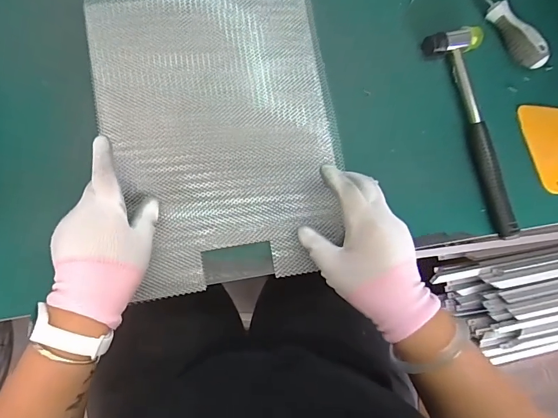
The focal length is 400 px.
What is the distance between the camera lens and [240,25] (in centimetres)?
44.9

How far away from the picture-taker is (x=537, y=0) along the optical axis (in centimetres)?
53.5

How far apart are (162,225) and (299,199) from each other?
0.490 ft

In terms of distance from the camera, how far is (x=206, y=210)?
0.424 metres

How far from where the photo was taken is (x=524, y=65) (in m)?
0.500

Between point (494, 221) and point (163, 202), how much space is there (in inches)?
14.33

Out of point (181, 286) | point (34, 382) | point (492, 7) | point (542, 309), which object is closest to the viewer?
point (34, 382)

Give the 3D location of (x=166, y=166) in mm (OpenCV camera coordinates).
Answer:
(-123, -46, 419)

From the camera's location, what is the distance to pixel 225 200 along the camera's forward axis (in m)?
0.429

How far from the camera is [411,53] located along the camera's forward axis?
0.512 metres

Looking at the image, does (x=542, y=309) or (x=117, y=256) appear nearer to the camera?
(x=117, y=256)

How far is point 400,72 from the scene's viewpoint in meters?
0.527

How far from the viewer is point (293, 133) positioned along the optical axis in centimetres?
45.5

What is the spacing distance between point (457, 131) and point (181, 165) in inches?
12.61

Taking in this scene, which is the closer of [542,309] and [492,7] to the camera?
[492,7]

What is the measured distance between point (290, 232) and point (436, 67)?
0.867 ft

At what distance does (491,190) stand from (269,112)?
26.0 cm

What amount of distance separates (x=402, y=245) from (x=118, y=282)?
261 millimetres

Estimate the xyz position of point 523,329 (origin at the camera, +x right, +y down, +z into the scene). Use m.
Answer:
(0.357, 0.180, 0.625)

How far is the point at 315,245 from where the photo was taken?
39.2 centimetres

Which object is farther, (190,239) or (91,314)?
(190,239)

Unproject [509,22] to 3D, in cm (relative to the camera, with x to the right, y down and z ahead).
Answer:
(25.7, -21.0, 49.2)

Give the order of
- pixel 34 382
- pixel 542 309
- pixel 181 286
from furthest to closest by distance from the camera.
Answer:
pixel 542 309 > pixel 181 286 > pixel 34 382
